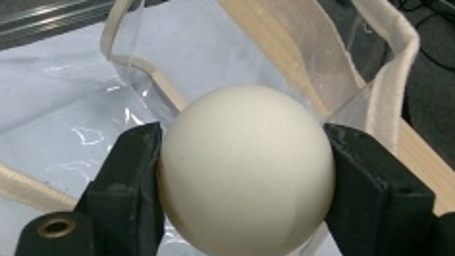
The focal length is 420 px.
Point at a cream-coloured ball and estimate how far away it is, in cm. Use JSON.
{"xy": [245, 172], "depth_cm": 7.7}
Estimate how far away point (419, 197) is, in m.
0.07
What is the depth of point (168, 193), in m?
0.09
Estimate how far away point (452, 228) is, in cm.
6.6
